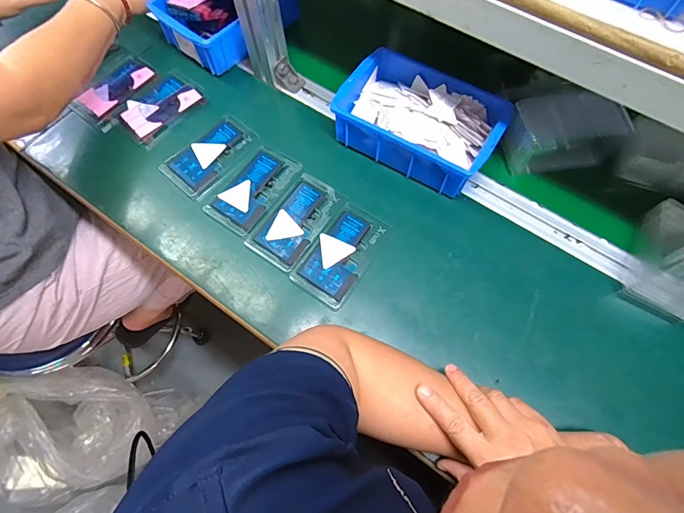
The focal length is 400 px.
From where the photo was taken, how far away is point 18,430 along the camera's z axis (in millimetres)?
848

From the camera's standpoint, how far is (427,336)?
44.9 cm

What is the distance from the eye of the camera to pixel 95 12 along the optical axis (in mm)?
516

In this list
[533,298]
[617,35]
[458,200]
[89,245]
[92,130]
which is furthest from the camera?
[89,245]

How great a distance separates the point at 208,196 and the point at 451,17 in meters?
0.347

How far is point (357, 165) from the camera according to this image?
531 mm

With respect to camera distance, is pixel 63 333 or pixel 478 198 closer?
pixel 478 198

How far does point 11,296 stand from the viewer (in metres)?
0.563

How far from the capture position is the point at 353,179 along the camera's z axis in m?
0.522

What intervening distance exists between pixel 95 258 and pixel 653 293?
77.4 centimetres

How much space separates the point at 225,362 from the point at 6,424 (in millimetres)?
493

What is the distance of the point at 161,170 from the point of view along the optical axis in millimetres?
530

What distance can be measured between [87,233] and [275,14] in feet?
1.451

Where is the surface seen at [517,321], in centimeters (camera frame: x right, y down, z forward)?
(19.9, 7.3, 44.7)

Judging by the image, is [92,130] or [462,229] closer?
[462,229]

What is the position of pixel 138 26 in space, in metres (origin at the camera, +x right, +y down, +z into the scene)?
(-0.328, -0.371, 0.639)

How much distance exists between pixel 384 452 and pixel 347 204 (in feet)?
0.945

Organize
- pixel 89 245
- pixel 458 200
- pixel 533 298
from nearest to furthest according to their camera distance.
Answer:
pixel 533 298 < pixel 458 200 < pixel 89 245

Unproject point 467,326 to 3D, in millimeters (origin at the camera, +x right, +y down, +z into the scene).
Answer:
(143, 79, 449)

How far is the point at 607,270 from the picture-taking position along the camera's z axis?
47.1cm

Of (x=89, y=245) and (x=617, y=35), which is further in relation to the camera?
(x=89, y=245)

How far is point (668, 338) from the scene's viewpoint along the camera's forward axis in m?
0.436

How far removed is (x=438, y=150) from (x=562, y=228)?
7.19 inches
